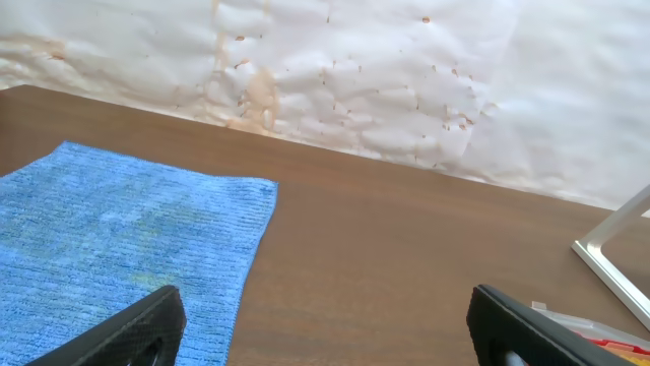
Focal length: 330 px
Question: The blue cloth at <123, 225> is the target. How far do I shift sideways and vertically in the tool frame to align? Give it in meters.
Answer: Left by 0.216 m; down by 0.116 m.

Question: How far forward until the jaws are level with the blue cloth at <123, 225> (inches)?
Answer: 7.9 in.

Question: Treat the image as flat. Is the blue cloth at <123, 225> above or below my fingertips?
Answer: Above.

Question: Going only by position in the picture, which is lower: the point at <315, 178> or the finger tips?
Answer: The finger tips.

